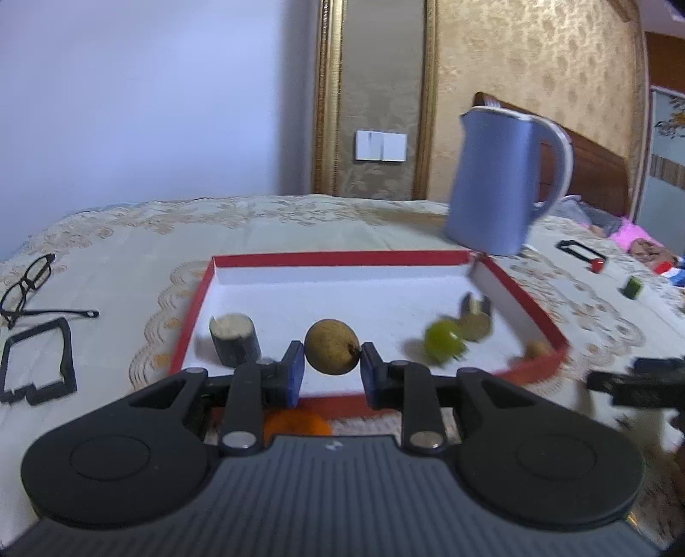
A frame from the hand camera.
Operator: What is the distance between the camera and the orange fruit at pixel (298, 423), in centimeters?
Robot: 15.7
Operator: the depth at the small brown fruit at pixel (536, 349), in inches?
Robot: 9.0
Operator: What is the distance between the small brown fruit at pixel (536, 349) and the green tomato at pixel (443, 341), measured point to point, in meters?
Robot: 0.089
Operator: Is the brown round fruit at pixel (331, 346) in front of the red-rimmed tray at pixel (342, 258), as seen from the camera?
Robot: Yes
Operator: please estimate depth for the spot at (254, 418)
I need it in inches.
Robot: 2.7
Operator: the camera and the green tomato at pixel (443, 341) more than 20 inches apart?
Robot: No
